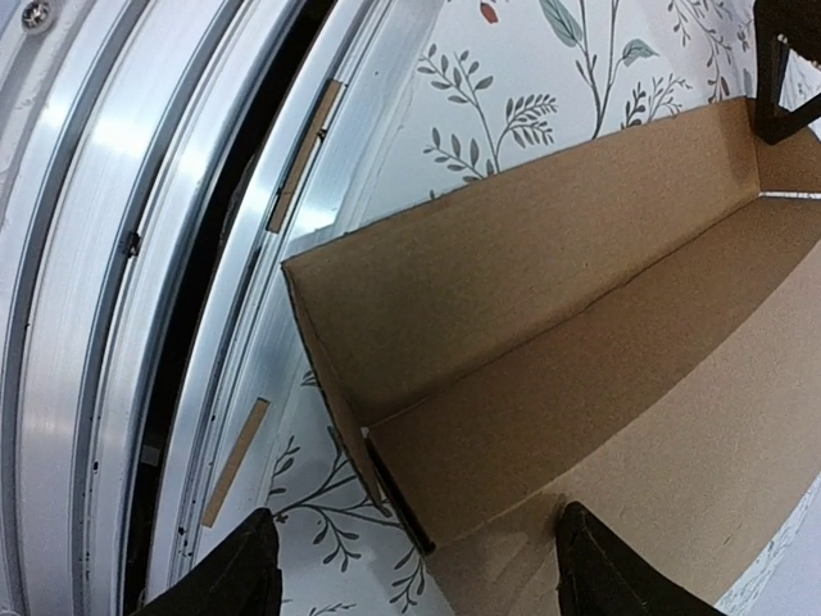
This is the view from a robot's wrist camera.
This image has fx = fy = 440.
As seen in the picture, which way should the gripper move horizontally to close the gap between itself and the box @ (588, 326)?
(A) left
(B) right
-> (B) right
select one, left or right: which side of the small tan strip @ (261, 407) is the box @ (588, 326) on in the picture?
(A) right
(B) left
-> (A) right
